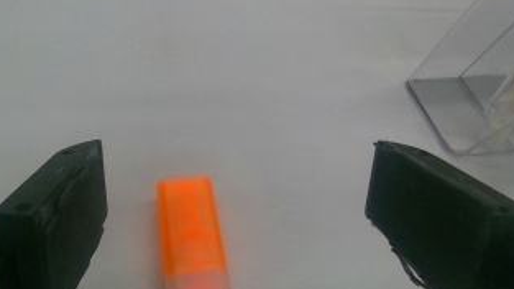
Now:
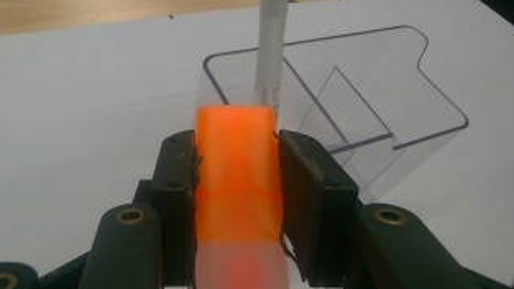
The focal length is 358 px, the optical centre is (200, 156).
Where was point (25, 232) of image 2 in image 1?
[264, 94]
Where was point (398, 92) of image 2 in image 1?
out of view
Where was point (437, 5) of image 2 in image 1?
out of view
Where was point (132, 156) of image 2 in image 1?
[352, 52]
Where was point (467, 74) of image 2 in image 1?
out of view
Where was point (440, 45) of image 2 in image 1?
out of view
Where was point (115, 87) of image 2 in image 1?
out of view
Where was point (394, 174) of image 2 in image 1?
out of view
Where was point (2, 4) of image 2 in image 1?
out of view
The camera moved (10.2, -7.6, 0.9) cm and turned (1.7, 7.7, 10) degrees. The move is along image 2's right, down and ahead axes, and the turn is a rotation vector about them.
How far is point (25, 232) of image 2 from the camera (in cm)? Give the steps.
Same point in image 1: (264, 94)
Lens distortion: small
Corrected for the turn = (264, 94) rotated by (-1.7, -7.7, -10) degrees = (205, 100)
Parallax in x = 205 - 25 = 180 px
Pixels from centre = 205 - 200 = 5 px
Depth = (focal length × move right - pixels from centre × move ahead) / parallax = (358 × 10.2 - 5 × 0.9) / 180 = (3651.6 - 4.5) / 180 = 3647.1 / 180 = 20.3 cm
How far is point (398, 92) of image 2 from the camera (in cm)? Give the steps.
Same point in image 1: out of view, so can't triangulate
Depth ≈ 20.3 cm
